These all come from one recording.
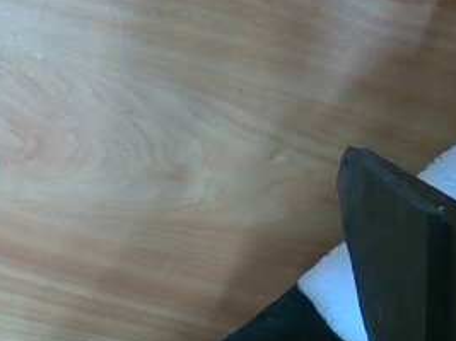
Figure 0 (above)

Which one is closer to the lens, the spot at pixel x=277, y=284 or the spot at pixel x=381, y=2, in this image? The spot at pixel x=381, y=2.
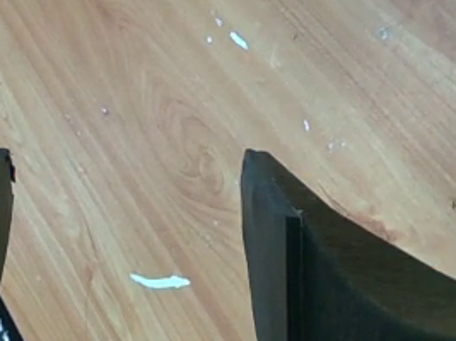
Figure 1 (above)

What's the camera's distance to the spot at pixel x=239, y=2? Roughly 24.9 cm.
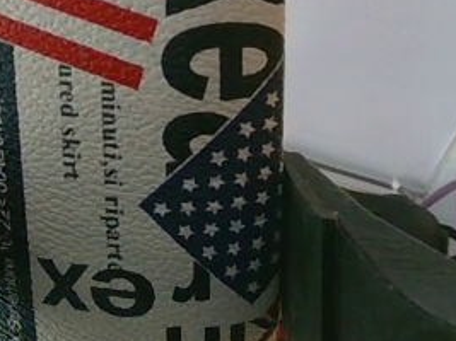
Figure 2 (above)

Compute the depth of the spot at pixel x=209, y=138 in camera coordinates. Roughly 12.3 cm.
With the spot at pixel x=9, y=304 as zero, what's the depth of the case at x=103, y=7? Roughly -2.0 cm.
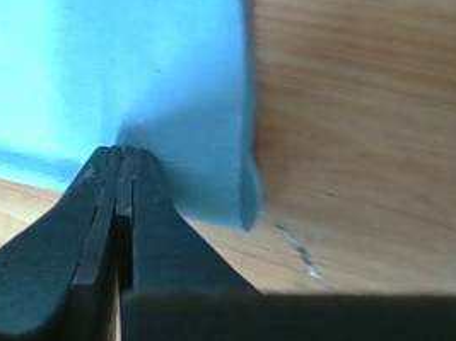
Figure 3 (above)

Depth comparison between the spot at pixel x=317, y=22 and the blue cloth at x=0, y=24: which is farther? The blue cloth at x=0, y=24.
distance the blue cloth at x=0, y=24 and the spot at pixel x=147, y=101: Roughly 3.5 cm.
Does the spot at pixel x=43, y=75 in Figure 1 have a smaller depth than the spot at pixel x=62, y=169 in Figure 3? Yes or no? No.
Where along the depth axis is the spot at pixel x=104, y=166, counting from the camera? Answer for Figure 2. Roughly 12.4 cm.
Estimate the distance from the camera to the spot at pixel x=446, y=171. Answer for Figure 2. Roughly 84.7 cm.
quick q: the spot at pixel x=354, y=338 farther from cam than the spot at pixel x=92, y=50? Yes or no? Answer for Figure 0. No.
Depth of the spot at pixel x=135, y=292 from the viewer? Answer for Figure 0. Roughly 26.8 cm.
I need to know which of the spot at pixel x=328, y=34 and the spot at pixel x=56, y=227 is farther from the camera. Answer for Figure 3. The spot at pixel x=328, y=34.
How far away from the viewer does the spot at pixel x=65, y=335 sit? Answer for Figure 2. Roughly 13.5 cm.
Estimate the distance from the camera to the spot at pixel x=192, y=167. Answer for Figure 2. Roughly 12.4 cm.
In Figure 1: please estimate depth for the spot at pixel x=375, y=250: Roughly 9.8 cm.
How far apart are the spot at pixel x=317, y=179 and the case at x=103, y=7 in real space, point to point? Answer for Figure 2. Roughly 4.7 cm.
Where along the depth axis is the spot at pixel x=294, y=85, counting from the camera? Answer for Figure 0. Roughly 23.9 cm.
